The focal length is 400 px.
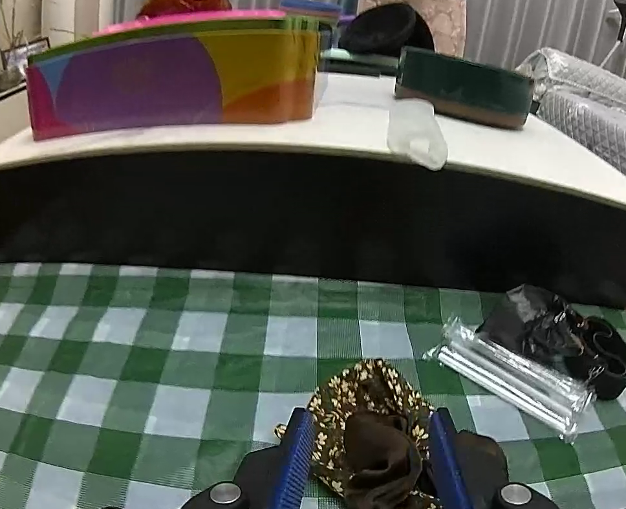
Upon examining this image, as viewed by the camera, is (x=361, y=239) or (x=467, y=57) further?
(x=467, y=57)

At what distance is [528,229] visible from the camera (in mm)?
242

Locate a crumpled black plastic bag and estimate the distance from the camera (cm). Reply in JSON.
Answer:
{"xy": [534, 324], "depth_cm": 22.2}

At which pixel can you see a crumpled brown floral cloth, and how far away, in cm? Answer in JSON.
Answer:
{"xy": [372, 460], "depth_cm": 13.6}

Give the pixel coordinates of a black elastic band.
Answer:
(612, 363)

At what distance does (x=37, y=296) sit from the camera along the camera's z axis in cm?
25.8

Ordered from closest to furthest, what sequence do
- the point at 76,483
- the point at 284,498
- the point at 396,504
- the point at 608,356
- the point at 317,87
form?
the point at 284,498
the point at 396,504
the point at 76,483
the point at 608,356
the point at 317,87

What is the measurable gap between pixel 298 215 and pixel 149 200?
0.336 ft

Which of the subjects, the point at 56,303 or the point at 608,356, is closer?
the point at 608,356

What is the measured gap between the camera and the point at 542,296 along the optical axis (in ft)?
0.764

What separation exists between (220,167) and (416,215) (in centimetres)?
12.6

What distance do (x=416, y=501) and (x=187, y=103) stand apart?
265mm

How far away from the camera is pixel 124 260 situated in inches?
11.09

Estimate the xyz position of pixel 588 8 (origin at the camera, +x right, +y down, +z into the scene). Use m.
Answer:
(1.410, -1.471, 1.508)

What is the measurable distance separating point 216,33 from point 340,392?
0.232 meters

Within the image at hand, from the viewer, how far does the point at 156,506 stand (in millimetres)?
142

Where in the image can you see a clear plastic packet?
(515, 379)

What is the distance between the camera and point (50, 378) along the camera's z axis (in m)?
0.199

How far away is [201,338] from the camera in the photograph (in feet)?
0.770

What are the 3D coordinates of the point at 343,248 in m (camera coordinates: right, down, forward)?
(0.020, -0.004, 0.263)

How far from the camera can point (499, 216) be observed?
240mm

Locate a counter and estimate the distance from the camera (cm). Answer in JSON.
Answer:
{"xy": [49, 415], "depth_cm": 17.6}
